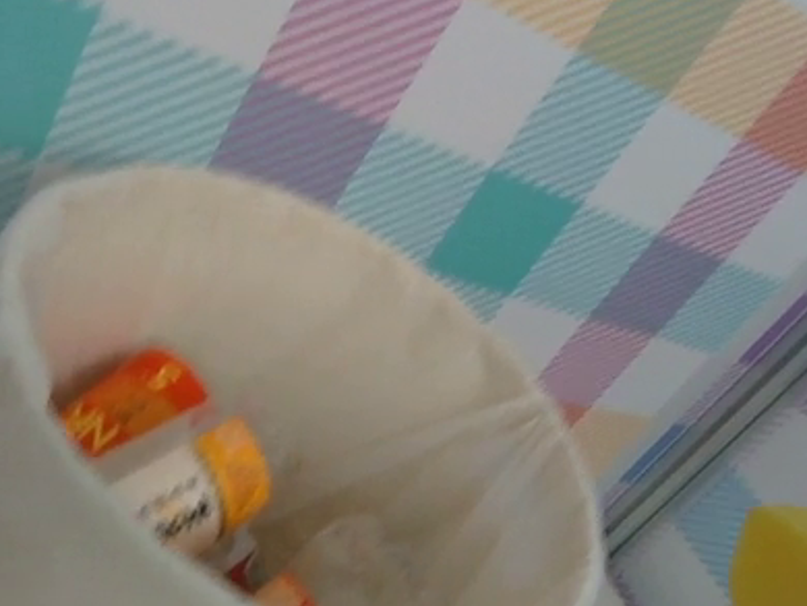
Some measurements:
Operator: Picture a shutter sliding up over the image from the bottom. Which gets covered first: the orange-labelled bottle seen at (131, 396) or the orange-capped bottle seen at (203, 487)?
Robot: The orange-capped bottle.
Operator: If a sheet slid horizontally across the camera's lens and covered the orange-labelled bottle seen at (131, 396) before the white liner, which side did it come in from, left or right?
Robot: Left.
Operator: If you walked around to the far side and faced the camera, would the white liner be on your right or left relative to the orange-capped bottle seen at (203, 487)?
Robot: Left.
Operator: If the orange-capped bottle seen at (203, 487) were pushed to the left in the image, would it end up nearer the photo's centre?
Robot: No.
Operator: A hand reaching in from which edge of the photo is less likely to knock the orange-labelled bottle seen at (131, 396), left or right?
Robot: Right.
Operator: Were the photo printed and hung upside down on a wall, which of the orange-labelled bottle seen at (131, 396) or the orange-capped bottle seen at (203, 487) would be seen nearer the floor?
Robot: The orange-labelled bottle.
